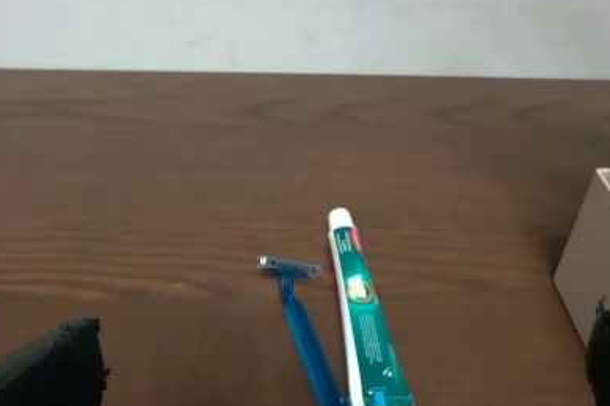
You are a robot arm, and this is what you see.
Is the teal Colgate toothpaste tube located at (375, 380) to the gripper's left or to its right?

right

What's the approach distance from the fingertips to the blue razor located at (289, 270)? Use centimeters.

around 19.9 cm

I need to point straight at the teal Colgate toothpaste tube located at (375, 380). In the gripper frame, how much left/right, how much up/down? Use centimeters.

2.1 cm to the right, then 14.7 cm down

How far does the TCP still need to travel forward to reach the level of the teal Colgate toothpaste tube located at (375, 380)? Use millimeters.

around 117 mm

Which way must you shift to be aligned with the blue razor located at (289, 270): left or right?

left

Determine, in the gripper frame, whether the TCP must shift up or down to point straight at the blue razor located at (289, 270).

down

